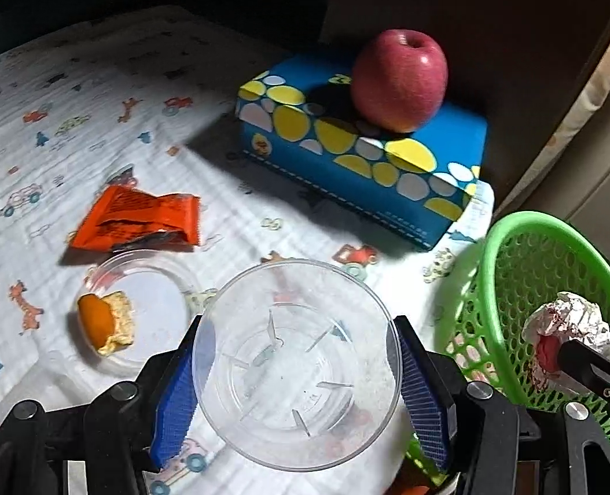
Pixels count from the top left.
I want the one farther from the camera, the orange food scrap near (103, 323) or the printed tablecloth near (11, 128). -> the printed tablecloth
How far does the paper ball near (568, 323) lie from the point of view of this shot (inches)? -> 6.2 inches
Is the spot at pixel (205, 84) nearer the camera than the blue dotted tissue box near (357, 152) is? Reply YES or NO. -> NO
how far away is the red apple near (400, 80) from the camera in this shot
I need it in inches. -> 9.4 inches
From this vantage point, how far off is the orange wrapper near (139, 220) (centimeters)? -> 25.5 centimeters
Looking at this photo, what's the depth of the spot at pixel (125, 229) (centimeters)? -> 25.1 centimeters
